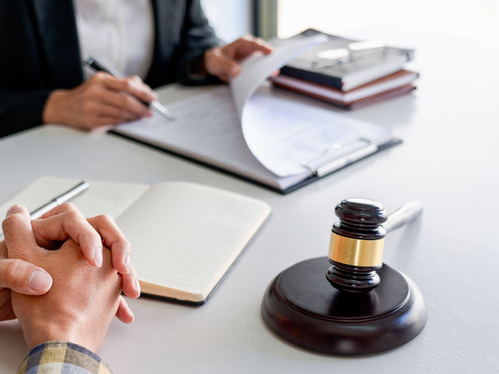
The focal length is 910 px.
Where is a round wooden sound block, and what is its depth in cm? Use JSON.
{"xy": [343, 311], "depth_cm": 62.7}
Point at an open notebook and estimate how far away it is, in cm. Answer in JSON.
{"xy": [152, 229], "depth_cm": 74.1}
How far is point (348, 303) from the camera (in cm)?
63.2
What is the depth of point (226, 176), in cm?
85.4
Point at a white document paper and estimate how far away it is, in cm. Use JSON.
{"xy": [259, 125], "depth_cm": 92.5}
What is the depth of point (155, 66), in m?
1.259
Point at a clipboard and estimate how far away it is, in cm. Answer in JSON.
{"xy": [249, 179], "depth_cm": 83.7}
